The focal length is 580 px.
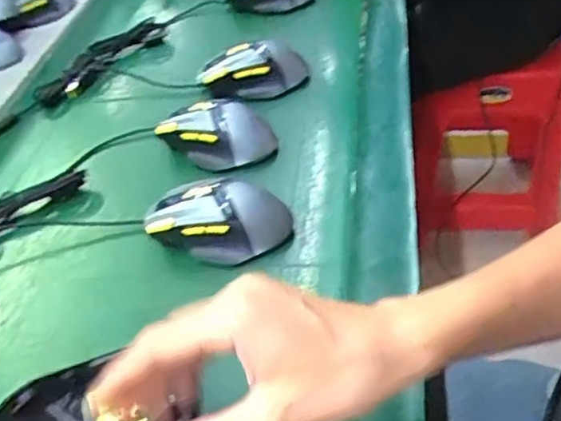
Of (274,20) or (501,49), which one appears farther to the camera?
(501,49)

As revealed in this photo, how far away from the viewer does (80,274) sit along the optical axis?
18.63 inches

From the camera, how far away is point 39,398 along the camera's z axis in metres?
0.349

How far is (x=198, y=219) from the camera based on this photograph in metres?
0.446

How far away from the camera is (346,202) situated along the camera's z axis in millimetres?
499

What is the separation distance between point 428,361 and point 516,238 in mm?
1334

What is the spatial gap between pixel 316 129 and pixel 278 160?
0.055 m

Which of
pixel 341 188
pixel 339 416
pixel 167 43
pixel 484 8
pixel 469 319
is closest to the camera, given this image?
pixel 339 416

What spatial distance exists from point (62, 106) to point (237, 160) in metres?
0.245

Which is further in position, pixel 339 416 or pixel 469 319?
pixel 469 319

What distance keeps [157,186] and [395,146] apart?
225 millimetres

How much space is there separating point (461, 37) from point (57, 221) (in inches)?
32.10

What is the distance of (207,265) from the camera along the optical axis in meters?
0.454

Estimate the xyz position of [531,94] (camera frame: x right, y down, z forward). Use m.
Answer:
(0.474, -0.218, 1.079)

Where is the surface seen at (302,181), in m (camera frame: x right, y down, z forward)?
(0.021, -0.026, 0.524)

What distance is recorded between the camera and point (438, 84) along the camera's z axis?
3.511 feet

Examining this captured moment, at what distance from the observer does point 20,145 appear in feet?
2.089

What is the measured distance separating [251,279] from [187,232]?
178mm

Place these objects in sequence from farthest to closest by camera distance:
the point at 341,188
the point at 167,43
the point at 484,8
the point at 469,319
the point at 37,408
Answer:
the point at 484,8 > the point at 167,43 > the point at 341,188 > the point at 37,408 > the point at 469,319

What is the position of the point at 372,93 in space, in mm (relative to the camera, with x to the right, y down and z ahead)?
(98, -124, 614)

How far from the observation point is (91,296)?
457 millimetres

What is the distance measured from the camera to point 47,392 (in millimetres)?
351

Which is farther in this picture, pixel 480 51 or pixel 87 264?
pixel 480 51
